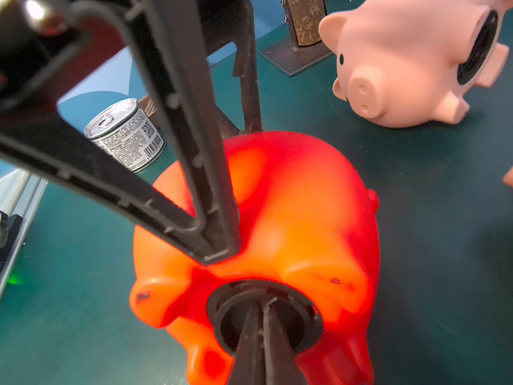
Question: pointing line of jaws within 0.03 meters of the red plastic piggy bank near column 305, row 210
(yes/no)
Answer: no

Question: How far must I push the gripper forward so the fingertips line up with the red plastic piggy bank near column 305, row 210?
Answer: approximately 0.006 meters

